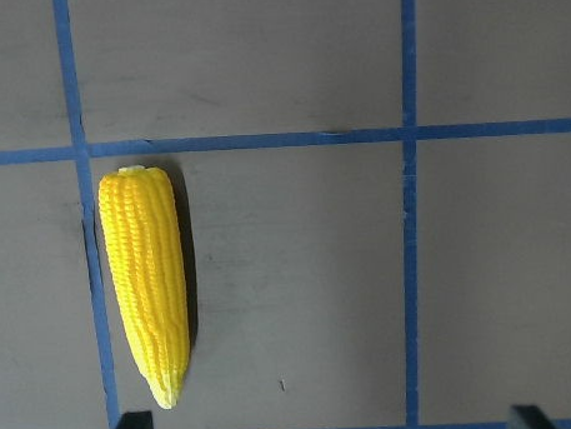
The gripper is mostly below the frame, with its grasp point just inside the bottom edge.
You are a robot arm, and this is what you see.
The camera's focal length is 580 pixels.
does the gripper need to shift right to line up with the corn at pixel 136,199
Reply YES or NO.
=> NO.
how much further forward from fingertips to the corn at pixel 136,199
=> About 0.233 m.
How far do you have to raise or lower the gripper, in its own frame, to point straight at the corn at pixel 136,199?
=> 0.043 m up.
